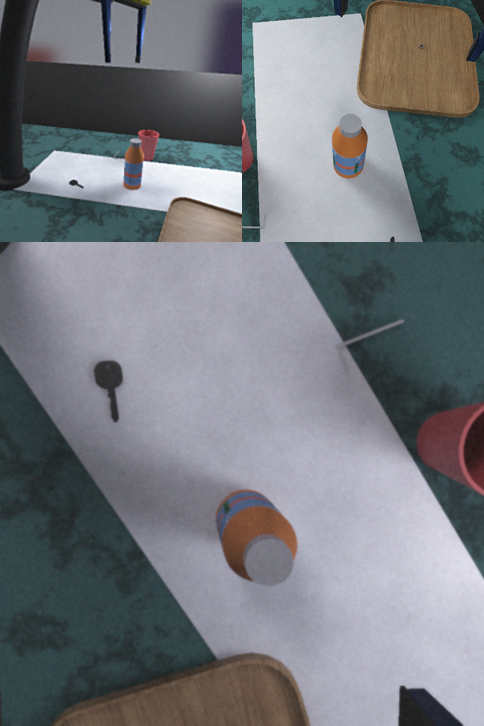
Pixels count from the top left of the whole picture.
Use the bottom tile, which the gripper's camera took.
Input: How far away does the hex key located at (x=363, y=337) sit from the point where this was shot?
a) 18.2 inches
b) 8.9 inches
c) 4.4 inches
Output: a
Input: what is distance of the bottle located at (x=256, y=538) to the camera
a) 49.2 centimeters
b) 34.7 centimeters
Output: b
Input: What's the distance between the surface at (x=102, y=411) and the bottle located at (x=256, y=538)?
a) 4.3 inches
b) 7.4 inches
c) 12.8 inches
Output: b
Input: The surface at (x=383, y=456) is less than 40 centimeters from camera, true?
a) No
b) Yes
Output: a
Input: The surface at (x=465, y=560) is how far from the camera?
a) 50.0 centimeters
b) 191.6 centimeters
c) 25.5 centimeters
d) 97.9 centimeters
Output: a
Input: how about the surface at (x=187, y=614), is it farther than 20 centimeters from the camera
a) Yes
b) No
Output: a
